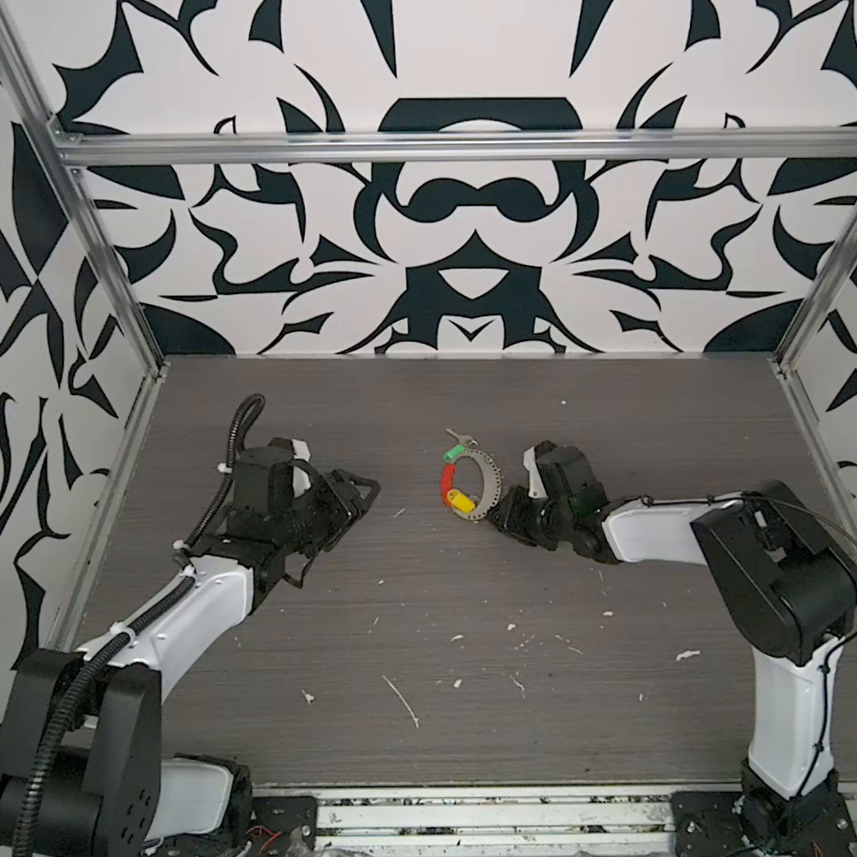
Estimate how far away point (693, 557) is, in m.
0.634
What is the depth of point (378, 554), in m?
0.984
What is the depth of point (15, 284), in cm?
89.7
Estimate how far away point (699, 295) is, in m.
1.190
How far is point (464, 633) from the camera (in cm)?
90.5
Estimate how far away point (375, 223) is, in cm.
107.1
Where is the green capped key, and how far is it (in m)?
(452, 453), 1.093 m
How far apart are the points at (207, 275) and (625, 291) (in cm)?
72.5
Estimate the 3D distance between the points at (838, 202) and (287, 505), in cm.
94.4
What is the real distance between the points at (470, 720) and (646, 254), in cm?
77.6
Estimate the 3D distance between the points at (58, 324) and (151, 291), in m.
0.189
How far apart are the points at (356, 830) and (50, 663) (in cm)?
46.7
